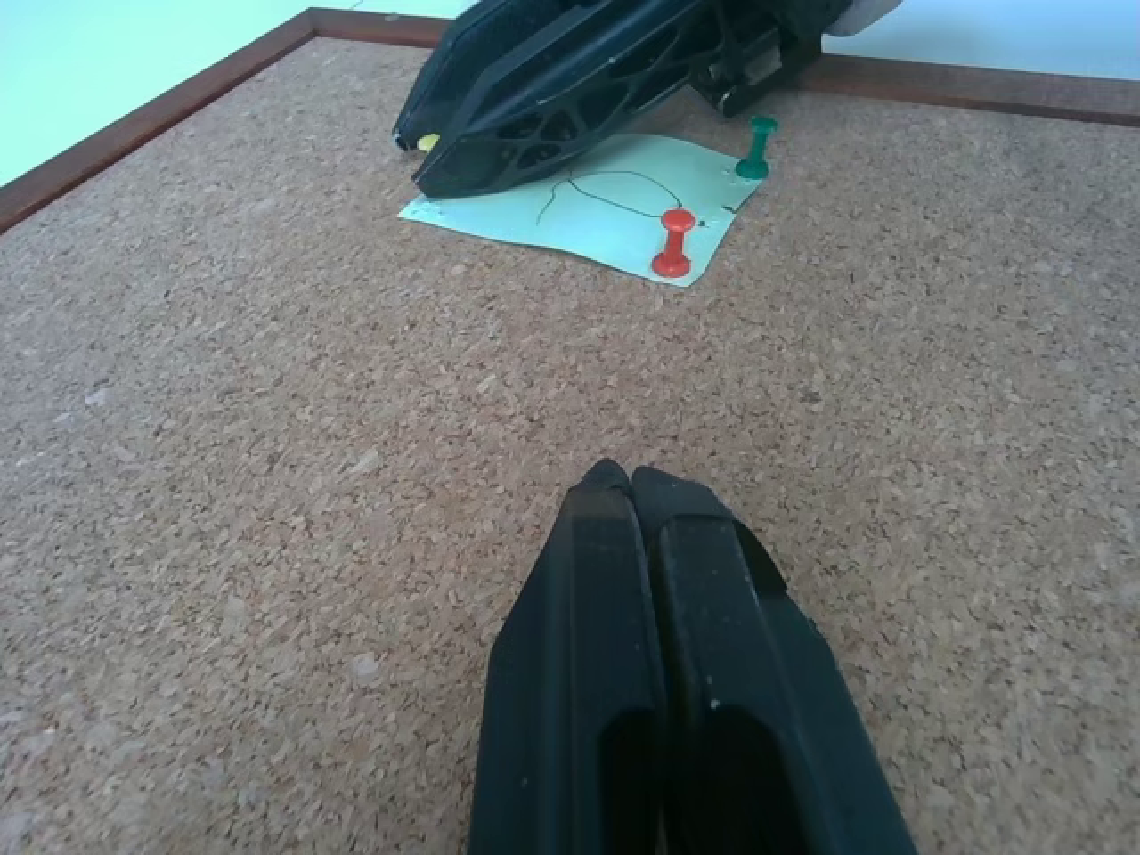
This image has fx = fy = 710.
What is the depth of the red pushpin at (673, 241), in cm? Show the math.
Physical size ≈ 1.4 cm
Endpoints: (669, 277), (678, 208)
Size in the image = √((678 - 669)² + (277 - 208)²) = 70 px
Depth = focal length · physical size / size in the image = 710 · 1.4 / 70 = 14.2 cm
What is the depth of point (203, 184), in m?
0.186
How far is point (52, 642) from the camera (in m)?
0.101
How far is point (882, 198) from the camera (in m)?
0.153
